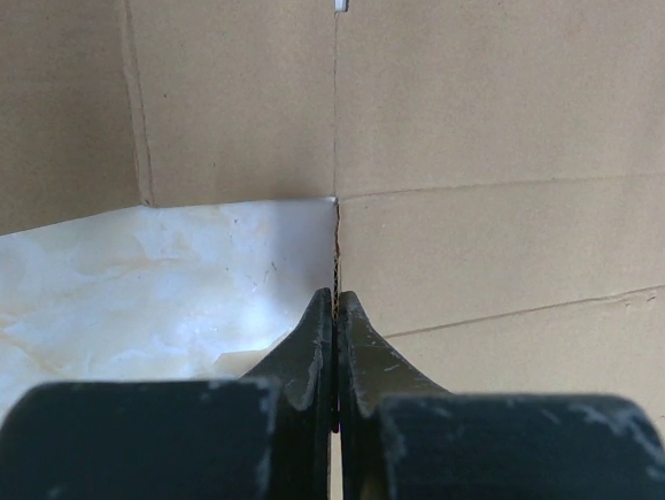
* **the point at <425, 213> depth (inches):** 7
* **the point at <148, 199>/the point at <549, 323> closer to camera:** point at <148, 199>
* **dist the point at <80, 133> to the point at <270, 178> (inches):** 2
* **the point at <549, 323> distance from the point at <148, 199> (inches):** 7
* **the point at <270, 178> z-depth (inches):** 6
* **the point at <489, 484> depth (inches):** 1
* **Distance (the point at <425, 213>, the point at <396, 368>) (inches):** 4
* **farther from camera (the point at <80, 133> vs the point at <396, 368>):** point at <80, 133>
